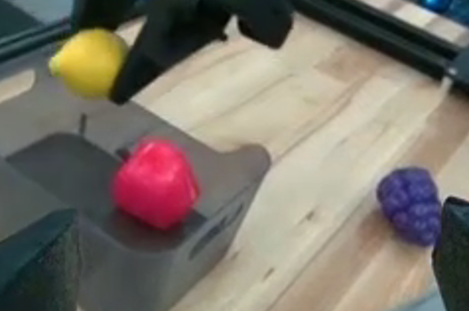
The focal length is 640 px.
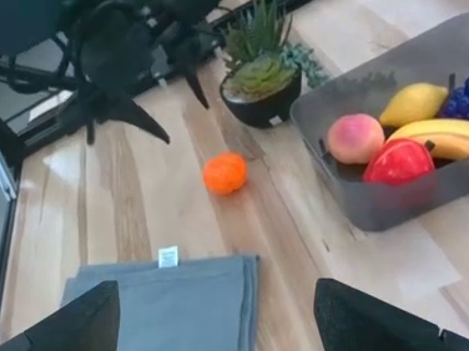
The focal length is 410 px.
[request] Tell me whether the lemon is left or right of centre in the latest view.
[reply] right
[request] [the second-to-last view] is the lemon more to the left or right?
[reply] left
